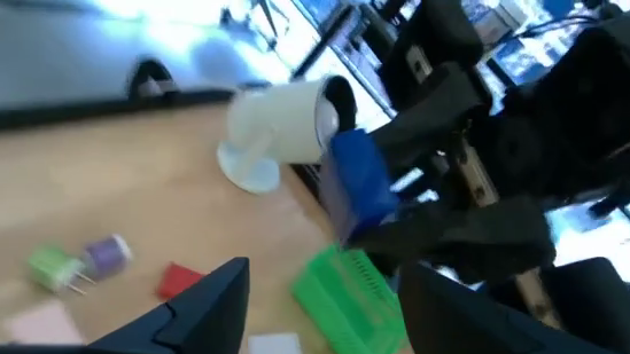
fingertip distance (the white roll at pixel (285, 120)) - 0.35 m
